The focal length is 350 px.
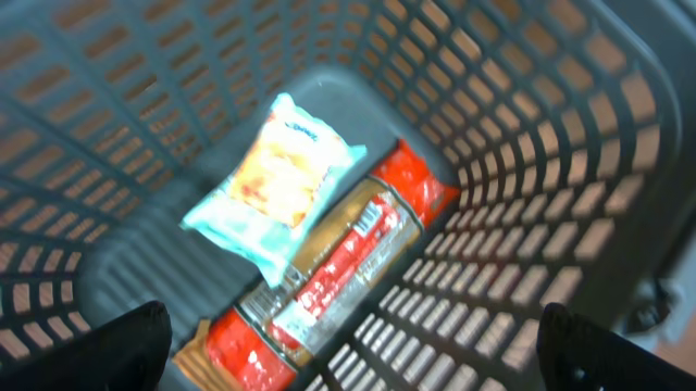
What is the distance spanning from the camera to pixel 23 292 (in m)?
0.25

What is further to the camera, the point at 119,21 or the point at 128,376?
the point at 119,21

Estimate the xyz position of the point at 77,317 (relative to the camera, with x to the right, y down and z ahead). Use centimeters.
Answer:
(-22.7, 10.1, 29.3)

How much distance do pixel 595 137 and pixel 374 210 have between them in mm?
185

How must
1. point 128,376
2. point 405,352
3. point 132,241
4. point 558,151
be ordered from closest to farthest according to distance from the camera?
point 128,376 → point 405,352 → point 558,151 → point 132,241

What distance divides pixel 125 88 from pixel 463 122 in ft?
0.91

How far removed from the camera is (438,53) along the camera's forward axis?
30.2 centimetres

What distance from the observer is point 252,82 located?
32.1cm

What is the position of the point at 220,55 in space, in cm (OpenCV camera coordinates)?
(-9.5, -10.4, 26.0)

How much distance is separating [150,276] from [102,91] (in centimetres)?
19.1

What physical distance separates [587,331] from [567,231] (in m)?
0.16

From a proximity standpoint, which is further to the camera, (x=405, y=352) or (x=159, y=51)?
(x=405, y=352)

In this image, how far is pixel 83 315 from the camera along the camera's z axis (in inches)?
11.79

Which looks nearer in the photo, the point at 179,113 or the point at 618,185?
the point at 618,185

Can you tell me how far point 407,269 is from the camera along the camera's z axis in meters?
0.36

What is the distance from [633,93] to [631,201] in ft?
0.24

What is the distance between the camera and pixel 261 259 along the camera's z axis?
0.824 ft

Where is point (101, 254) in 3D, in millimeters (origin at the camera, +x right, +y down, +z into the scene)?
(-226, 53, 320)

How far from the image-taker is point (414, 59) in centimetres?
32.4

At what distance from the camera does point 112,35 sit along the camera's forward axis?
182mm

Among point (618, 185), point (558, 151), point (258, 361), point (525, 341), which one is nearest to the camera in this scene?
point (525, 341)

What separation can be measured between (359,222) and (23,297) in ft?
0.86

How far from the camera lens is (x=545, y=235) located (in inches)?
8.95
